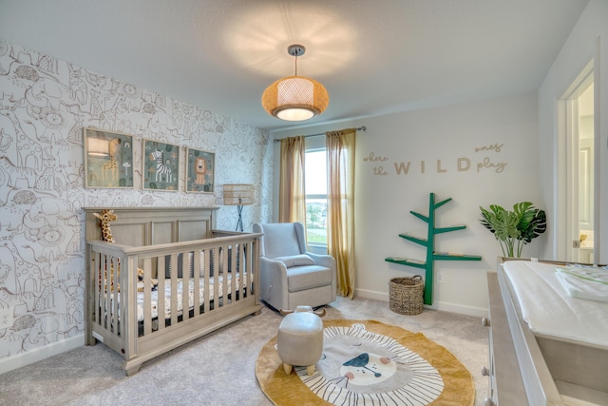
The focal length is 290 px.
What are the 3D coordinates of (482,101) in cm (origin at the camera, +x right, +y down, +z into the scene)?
(187, -107, 302)

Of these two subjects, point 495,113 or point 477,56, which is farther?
point 495,113

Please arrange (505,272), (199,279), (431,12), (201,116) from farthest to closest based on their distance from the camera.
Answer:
(201,116)
(199,279)
(431,12)
(505,272)

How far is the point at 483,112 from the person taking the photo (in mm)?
3014

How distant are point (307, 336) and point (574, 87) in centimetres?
241

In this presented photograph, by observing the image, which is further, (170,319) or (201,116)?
(201,116)

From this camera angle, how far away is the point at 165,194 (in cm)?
301

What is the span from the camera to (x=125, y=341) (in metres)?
1.96

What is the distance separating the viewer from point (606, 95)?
1374mm

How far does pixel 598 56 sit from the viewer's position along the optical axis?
56.6 inches

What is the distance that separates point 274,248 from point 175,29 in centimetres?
236

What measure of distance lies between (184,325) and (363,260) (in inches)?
87.6

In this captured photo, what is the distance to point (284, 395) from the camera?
1.74 meters

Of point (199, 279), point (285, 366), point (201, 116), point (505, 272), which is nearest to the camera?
point (505, 272)

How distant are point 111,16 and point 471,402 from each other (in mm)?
3065

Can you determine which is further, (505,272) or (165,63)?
(165,63)

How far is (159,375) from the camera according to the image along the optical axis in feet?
6.38

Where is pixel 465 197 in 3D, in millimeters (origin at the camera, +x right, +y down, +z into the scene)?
(1745, -62, 3107)

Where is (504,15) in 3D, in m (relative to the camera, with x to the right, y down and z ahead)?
(1.15, -1.07, 1.64)

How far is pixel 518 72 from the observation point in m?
2.37

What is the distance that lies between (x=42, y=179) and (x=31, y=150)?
8.4 inches

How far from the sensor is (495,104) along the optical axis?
2.95 meters

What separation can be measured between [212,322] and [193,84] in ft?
7.11
